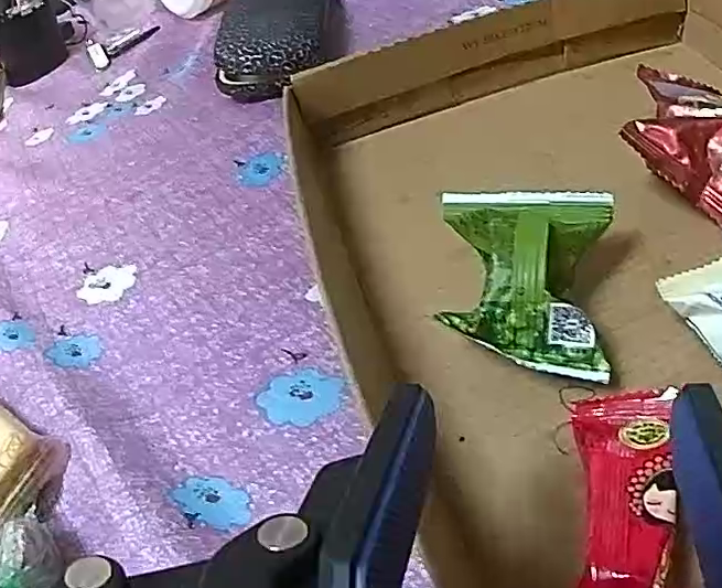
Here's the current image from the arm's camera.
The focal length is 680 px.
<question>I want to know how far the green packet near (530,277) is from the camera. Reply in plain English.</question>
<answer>Depth: 17.8 centimeters.</answer>
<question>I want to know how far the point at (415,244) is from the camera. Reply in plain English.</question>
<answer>I'd say 24.5 centimeters.</answer>
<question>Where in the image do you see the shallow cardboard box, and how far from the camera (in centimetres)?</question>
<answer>(513,39), 29.0 centimeters</answer>
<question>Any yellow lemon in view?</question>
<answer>No</answer>
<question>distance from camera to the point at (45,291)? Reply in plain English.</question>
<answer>It's roughly 27.9 centimeters from the lens.</answer>
